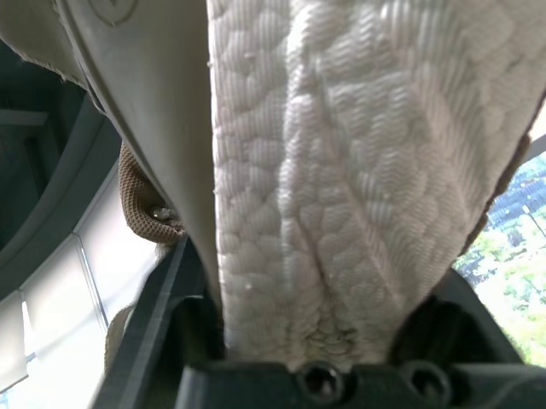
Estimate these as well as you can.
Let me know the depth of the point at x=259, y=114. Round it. Approximately 6 centimeters
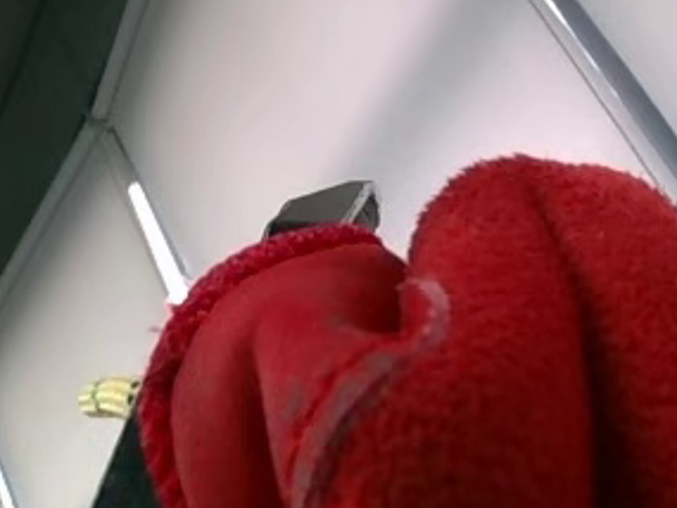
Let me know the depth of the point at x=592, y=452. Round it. Approximately 6 centimeters
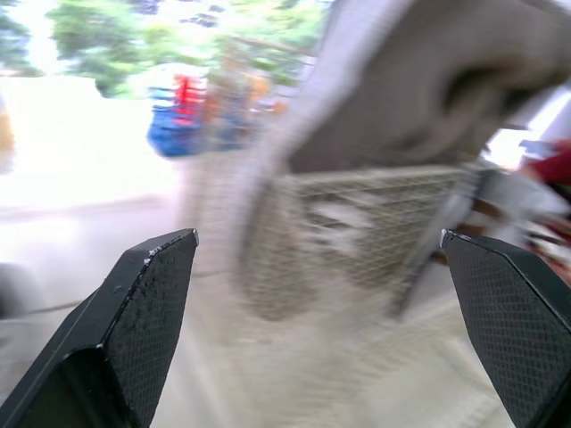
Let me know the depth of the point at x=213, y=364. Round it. Approximately 26 centimeters
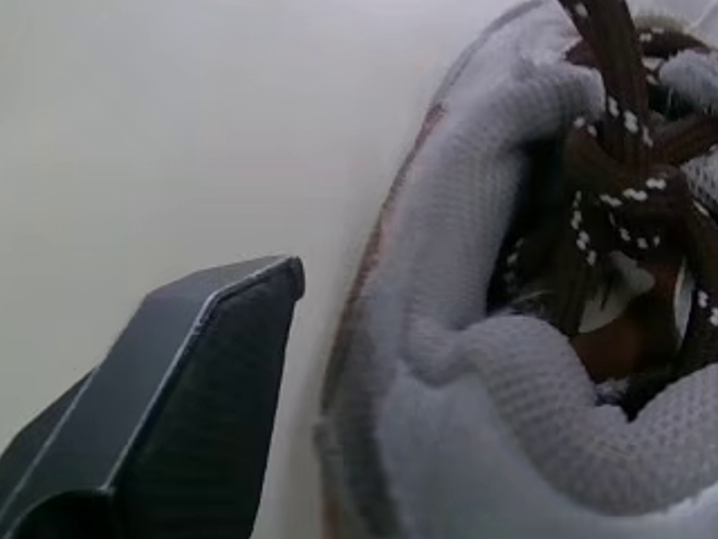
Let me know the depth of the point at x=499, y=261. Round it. Approximately 9 centimeters
